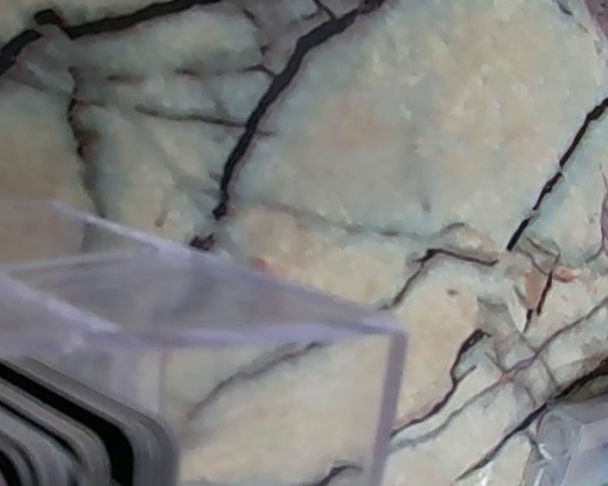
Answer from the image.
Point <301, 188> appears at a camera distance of 16 cm.
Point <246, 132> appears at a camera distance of 15 cm.
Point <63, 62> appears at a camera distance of 12 cm.
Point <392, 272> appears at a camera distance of 18 cm.
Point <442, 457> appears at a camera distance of 21 cm.
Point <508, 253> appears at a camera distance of 20 cm.
